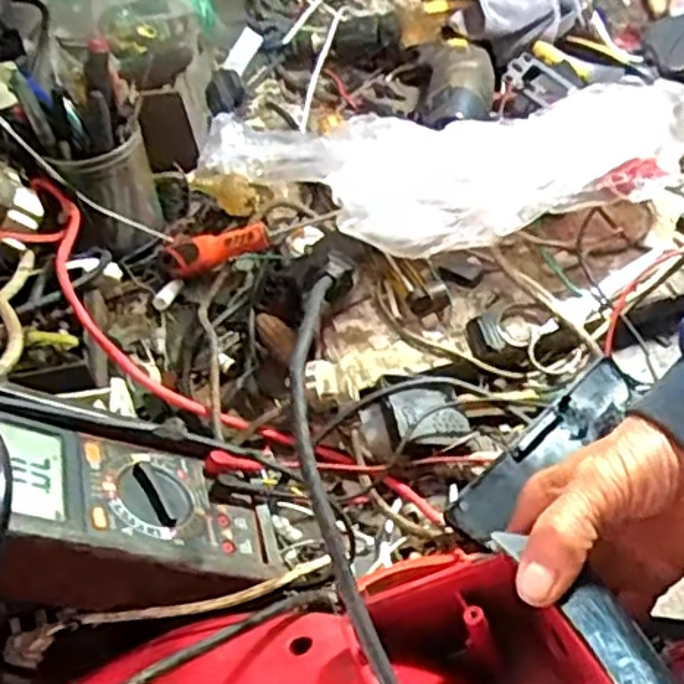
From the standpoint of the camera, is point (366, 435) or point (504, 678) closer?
point (504, 678)

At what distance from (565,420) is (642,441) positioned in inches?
7.00

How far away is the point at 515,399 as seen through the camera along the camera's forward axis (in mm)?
572

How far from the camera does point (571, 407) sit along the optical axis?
54.2 centimetres

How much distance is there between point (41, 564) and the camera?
383 millimetres

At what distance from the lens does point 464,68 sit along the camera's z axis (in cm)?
67.9

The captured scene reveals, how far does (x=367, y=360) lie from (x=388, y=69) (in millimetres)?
322

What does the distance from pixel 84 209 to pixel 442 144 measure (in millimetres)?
271

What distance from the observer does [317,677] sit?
35.9cm

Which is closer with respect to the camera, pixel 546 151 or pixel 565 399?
pixel 565 399

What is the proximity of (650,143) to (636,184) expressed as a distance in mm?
29

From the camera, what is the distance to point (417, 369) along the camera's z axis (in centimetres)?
57.6

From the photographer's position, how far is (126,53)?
29.28 inches

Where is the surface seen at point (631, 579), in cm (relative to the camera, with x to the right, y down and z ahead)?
(14.5, 11.9, 40.2)

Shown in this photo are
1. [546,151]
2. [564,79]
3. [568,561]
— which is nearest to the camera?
[568,561]

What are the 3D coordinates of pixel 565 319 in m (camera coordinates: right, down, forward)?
(0.160, -0.015, 0.590)

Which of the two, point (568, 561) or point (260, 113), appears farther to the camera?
point (260, 113)

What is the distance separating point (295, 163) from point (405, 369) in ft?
0.55

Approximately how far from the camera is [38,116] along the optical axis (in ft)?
2.00

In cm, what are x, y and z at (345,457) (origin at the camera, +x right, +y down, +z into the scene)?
(0.3, 8.0, 56.4)

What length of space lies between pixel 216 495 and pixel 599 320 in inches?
11.85

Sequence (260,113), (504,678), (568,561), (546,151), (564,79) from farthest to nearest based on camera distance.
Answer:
(260,113) → (564,79) → (546,151) → (504,678) → (568,561)

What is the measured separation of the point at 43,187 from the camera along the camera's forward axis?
63.0 cm
